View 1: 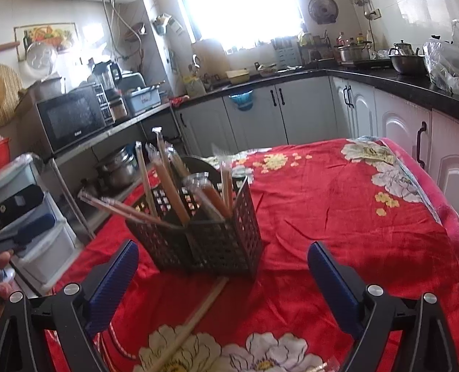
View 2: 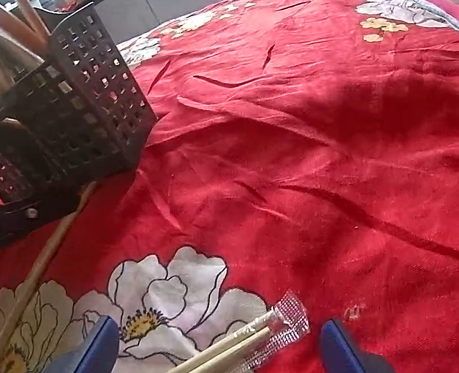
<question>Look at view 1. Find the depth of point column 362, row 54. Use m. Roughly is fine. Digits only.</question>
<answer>1.1</answer>
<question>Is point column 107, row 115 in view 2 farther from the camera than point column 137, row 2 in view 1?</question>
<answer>no</answer>
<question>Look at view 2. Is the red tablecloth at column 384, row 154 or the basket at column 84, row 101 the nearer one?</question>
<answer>red tablecloth</answer>
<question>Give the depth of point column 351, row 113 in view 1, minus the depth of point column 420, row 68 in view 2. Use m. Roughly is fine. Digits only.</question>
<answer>0.9</answer>
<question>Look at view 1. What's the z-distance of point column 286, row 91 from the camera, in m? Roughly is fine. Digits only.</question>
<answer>1.5</answer>
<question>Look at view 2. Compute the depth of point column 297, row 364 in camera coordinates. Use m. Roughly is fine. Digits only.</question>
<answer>0.1</answer>
